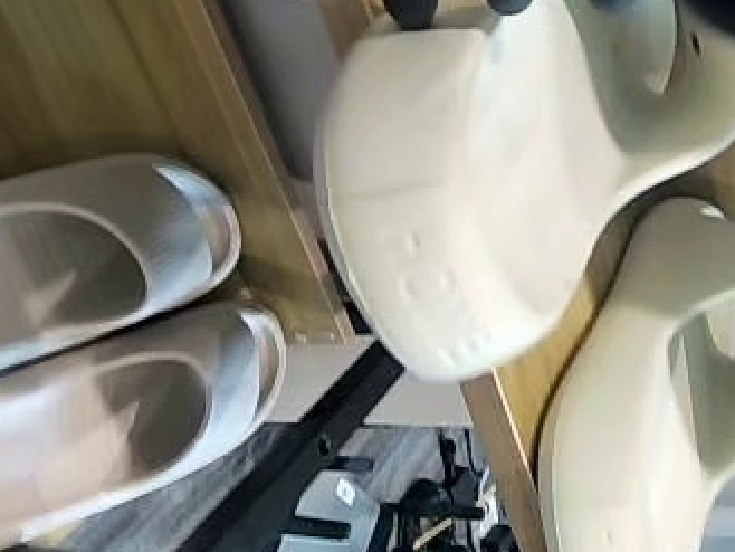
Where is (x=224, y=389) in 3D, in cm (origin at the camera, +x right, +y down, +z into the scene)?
(-9.0, 7.3, 47.2)

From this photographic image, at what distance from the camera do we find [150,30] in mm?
545

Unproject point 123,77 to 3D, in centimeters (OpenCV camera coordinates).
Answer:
(-17.6, -14.7, 54.4)

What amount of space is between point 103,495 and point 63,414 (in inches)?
2.08

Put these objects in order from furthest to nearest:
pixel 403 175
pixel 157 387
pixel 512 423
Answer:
pixel 157 387 > pixel 512 423 > pixel 403 175

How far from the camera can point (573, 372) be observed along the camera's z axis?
258mm

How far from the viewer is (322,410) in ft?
1.647

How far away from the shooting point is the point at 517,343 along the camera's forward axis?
186 millimetres

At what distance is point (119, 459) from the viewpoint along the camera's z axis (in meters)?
0.450

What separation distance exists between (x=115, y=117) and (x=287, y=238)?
15.1 cm

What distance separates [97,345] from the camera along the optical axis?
0.457m

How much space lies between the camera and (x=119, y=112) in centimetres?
54.1

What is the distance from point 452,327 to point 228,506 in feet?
0.893

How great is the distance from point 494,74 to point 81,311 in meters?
0.342

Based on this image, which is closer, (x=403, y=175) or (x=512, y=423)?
(x=403, y=175)

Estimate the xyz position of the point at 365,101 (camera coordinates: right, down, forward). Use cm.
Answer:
(0.0, -4.4, 17.5)

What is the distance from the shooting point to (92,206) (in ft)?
1.423

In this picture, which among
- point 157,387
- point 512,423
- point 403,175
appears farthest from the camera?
point 157,387

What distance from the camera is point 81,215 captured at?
45.2 centimetres

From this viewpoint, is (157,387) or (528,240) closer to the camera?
(528,240)

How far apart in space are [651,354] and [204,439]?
1.003 feet

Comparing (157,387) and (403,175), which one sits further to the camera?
(157,387)
